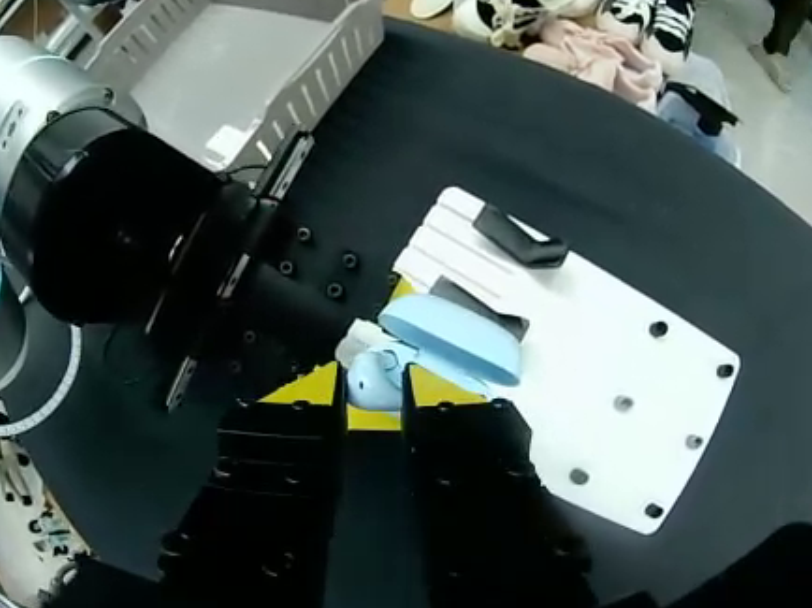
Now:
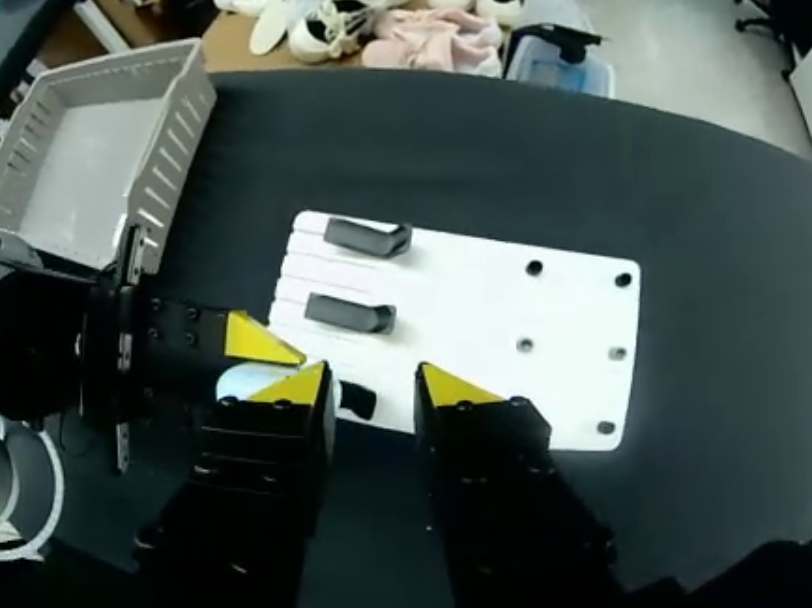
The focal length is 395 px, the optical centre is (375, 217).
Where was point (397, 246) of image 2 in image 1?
[546, 259]
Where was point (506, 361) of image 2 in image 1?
[598, 414]
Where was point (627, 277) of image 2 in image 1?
[729, 370]
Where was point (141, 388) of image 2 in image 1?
[242, 329]
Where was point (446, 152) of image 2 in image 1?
[609, 180]
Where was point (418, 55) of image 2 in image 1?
[580, 72]
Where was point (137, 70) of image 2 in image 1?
out of view
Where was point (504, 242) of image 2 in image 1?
[638, 292]
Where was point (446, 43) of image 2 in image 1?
[611, 71]
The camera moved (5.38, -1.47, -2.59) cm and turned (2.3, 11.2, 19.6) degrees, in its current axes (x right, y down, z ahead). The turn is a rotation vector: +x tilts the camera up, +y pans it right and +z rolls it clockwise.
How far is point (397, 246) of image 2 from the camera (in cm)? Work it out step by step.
Same point in image 1: (546, 259)
Lens distortion: too large to triangulate
Depth ≈ 28.6 cm
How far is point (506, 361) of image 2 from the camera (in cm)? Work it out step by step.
Same point in image 1: (598, 414)
Lens distortion: too large to triangulate
Depth ≈ 27.0 cm
